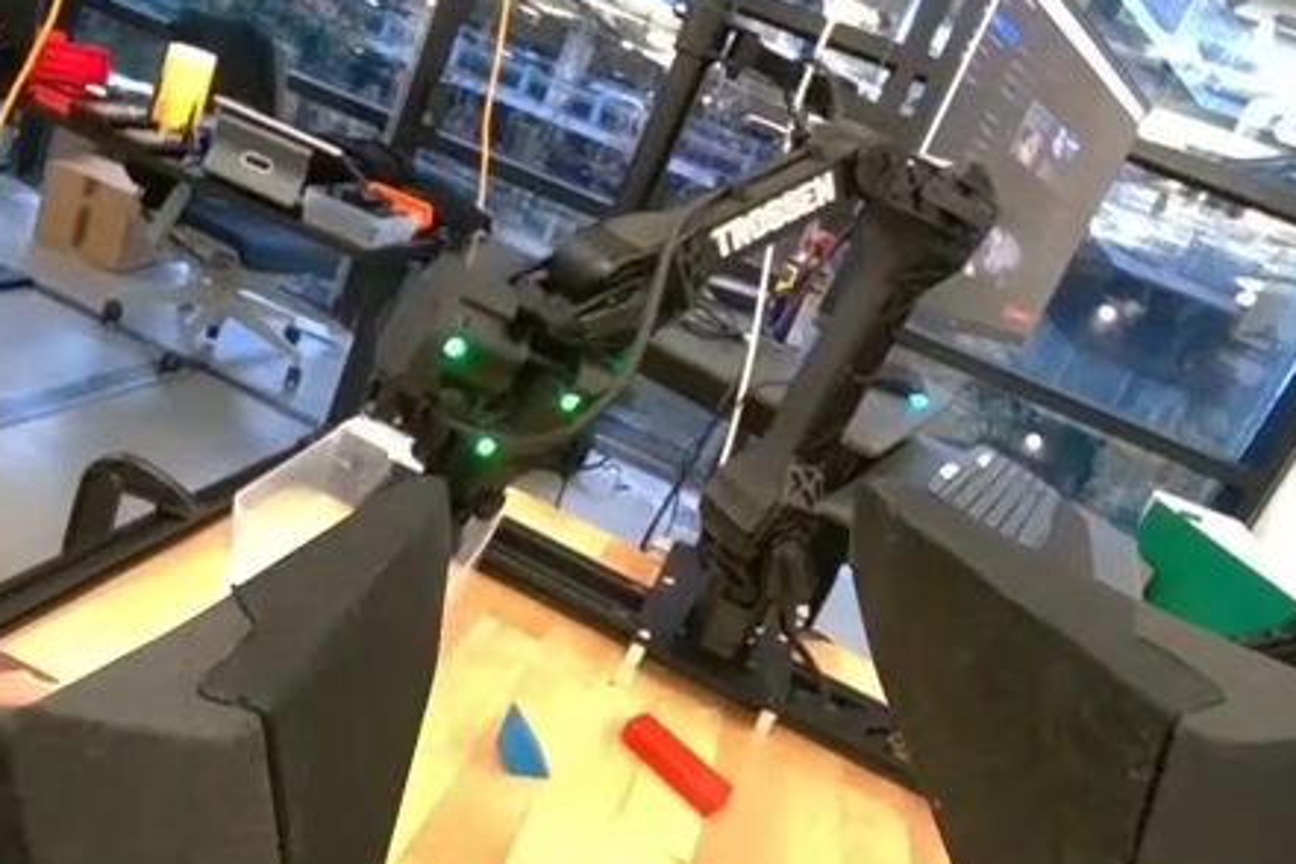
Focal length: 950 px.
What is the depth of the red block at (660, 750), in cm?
59.6
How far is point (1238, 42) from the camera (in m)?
3.108
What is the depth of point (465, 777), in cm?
55.1
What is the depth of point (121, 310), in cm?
333.6
